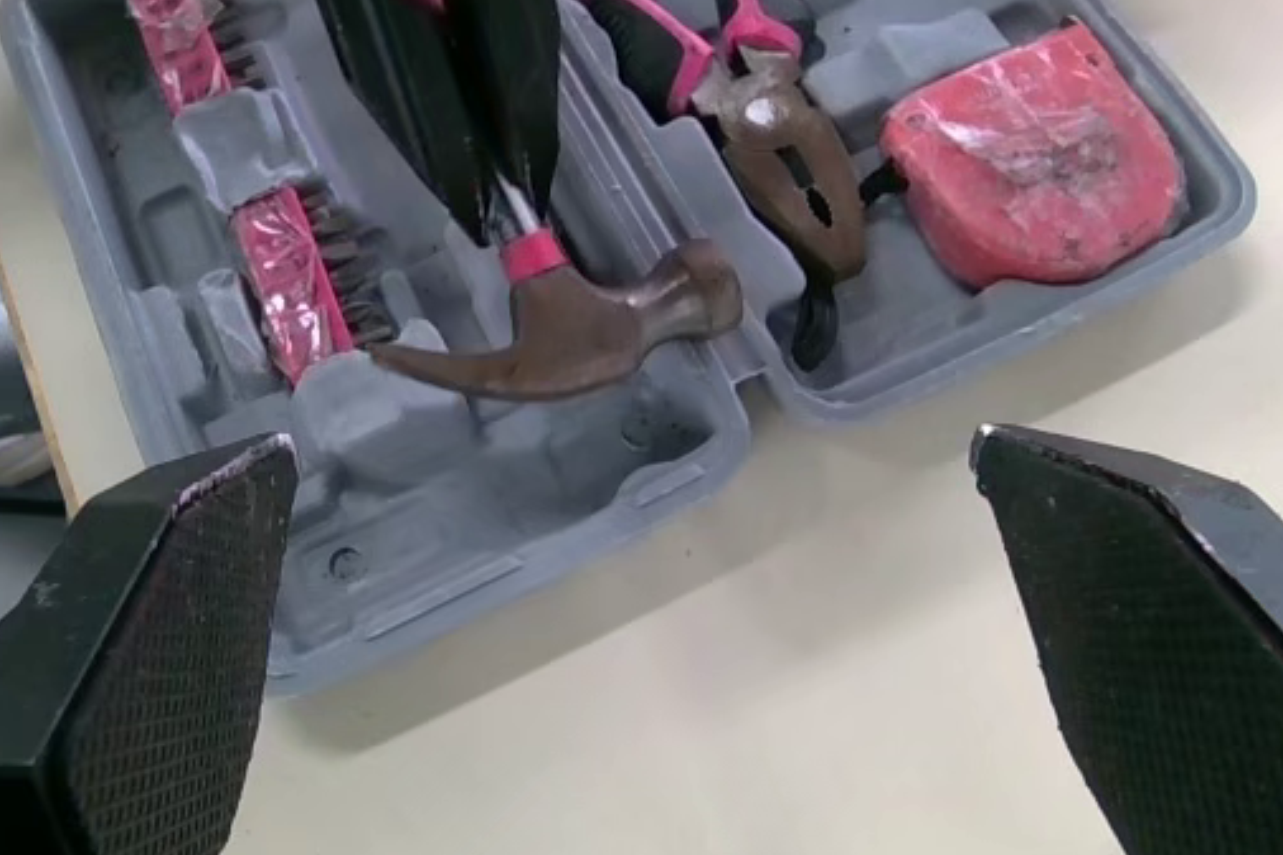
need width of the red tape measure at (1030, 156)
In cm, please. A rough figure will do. 6 centimeters
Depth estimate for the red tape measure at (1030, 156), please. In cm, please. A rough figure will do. 22 centimeters
